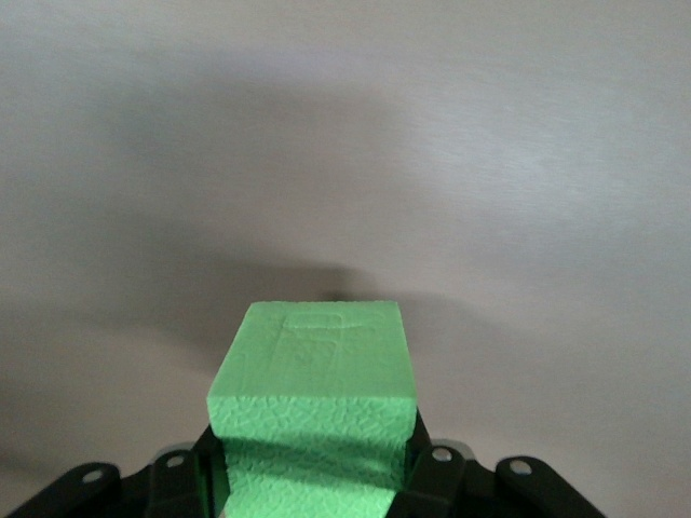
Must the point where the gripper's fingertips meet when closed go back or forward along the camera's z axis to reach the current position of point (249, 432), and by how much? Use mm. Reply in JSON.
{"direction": "back", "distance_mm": 45}

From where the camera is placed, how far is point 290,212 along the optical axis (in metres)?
0.202

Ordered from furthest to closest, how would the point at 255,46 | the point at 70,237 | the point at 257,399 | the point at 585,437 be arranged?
the point at 585,437 → the point at 70,237 → the point at 255,46 → the point at 257,399

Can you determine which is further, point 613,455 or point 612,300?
point 613,455

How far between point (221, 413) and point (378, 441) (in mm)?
45

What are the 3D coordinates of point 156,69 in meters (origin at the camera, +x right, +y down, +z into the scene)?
(-0.086, -0.086, 0.185)

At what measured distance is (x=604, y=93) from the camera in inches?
7.17

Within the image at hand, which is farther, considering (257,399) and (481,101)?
(481,101)

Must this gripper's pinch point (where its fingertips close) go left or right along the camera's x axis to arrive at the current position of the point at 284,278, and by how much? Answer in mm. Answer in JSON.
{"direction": "left", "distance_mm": 21}

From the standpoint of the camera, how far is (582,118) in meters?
0.185

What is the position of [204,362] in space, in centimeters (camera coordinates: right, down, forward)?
(-7.9, 5.6, 22.8)

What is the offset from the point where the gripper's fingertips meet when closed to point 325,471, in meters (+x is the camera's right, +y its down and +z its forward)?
(0.004, 0.002, -0.042)

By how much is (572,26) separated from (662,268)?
0.123 meters

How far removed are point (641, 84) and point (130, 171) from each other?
0.236 m

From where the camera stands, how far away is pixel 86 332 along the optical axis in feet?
0.740

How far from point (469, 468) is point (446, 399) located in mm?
122

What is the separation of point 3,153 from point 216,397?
177mm

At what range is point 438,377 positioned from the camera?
227 mm

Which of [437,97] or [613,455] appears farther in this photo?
[613,455]

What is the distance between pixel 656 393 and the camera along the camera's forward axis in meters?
0.225

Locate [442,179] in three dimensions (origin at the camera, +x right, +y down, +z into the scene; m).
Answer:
(0.044, -0.038, 0.196)

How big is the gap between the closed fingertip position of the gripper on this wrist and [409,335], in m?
0.074

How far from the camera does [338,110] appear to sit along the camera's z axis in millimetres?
188

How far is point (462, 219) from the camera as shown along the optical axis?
20.1cm

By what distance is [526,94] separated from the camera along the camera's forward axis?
7.22 inches

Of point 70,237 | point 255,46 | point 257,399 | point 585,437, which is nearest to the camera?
point 257,399

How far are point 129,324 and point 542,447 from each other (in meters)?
0.241
